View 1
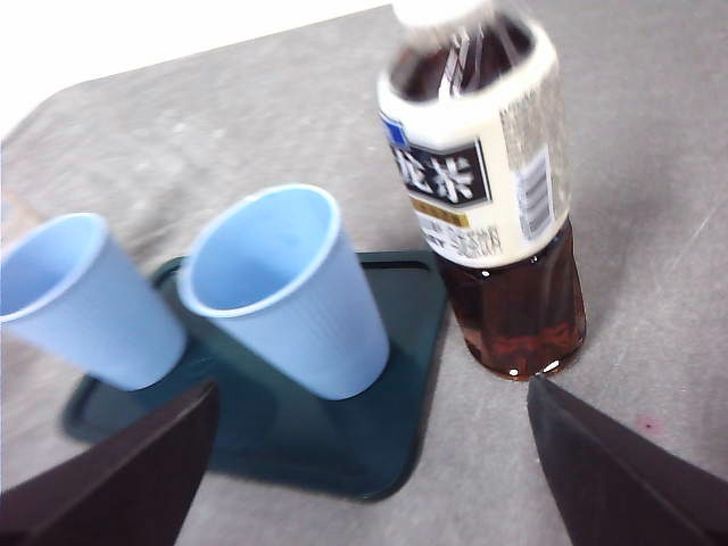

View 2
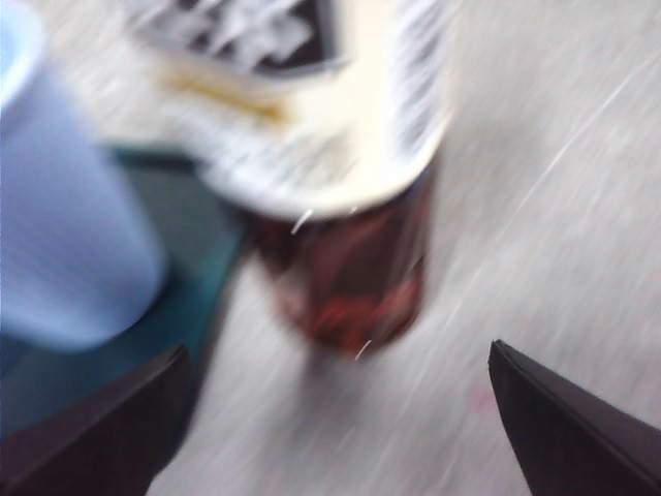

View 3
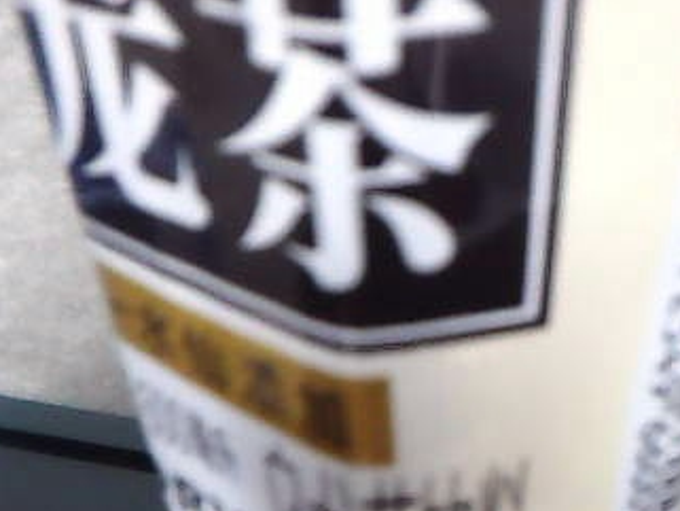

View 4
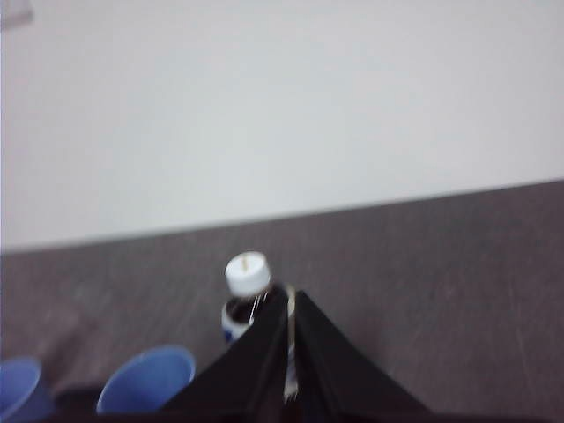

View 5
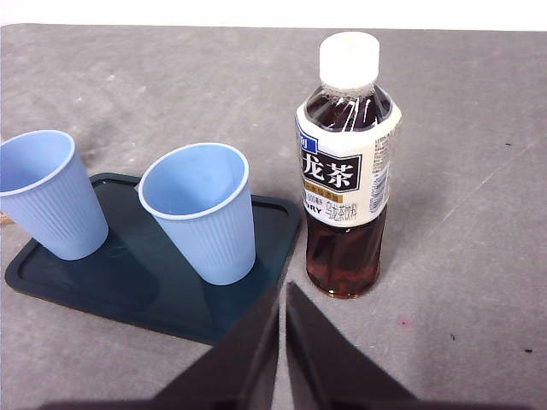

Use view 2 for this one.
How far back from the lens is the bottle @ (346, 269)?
That's 12.6 cm.
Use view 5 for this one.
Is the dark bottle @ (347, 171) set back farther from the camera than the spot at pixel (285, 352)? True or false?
false
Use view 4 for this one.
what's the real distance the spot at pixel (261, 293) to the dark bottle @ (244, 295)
About 1.2 cm.
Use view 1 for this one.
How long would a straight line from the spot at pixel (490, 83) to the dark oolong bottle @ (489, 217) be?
About 4.4 cm apart.
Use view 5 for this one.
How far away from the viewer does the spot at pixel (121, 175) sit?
The spot at pixel (121, 175) sits about 45.5 cm away.
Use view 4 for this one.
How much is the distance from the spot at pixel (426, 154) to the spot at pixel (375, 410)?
Straight line: 69.6 cm.
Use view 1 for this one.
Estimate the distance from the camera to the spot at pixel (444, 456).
Looks like 26.2 cm.
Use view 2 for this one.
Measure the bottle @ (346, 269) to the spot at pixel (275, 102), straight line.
Just about 5.9 cm.
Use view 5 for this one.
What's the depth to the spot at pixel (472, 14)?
The depth is 59.6 cm.
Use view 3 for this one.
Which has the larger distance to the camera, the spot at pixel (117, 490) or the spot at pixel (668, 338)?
The spot at pixel (117, 490) is further.
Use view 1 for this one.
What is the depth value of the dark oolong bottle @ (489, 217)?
The depth is 16.9 cm.
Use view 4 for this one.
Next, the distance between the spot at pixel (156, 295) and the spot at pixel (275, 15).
They're about 48.5 cm apart.
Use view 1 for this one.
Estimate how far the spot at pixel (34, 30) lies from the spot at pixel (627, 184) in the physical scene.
Somewhere around 85.1 cm.
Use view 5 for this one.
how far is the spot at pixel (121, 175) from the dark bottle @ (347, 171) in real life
Approximately 32.7 cm.
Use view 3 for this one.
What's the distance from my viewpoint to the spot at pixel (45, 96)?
6.7 cm from the camera.
